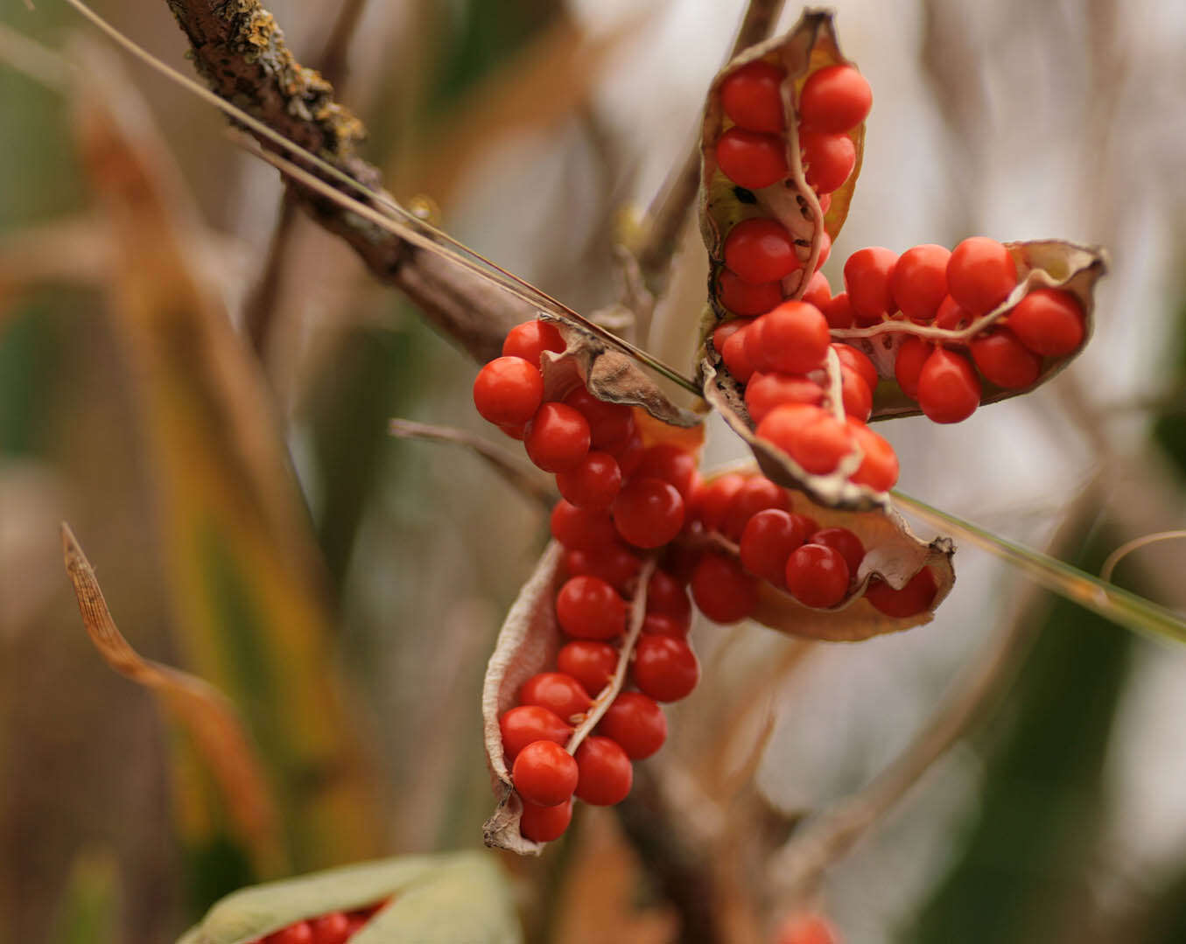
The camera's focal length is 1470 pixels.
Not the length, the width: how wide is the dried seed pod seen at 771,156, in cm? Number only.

2

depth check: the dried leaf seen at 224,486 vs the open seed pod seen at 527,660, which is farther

dried leaf

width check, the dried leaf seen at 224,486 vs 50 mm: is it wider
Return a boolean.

False

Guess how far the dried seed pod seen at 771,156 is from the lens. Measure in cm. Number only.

17

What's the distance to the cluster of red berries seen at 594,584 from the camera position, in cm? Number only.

19

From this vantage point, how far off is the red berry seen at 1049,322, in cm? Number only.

16

